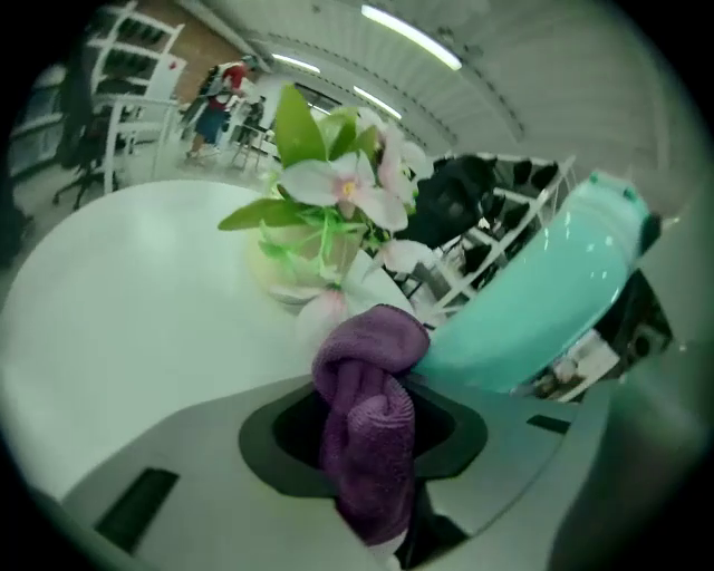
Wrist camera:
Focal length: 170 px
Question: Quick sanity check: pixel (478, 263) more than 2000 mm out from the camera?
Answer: no

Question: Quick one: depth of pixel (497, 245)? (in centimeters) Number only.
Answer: 96

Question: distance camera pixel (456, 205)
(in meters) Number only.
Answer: 0.57

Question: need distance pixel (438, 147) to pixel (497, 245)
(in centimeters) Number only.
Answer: 410

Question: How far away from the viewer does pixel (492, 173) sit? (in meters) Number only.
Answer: 0.49

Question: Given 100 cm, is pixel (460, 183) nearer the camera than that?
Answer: yes

